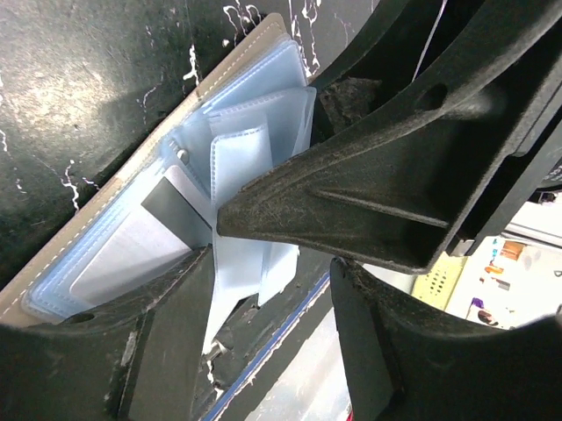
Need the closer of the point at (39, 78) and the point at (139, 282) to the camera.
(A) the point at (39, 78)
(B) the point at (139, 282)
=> (A) the point at (39, 78)
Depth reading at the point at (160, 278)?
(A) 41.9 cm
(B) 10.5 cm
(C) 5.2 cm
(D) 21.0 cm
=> (B) 10.5 cm
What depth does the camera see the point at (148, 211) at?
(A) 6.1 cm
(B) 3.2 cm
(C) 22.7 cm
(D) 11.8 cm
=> (D) 11.8 cm
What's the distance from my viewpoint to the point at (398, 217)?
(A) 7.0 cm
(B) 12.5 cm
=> (B) 12.5 cm
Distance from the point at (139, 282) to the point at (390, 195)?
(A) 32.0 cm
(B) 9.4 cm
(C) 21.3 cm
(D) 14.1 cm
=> (B) 9.4 cm
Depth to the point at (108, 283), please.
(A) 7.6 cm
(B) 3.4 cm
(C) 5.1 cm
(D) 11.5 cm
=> (D) 11.5 cm
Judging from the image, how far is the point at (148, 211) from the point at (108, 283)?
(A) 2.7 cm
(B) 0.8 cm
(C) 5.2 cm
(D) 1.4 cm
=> (A) 2.7 cm
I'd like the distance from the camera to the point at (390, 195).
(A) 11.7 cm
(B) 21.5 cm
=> (A) 11.7 cm
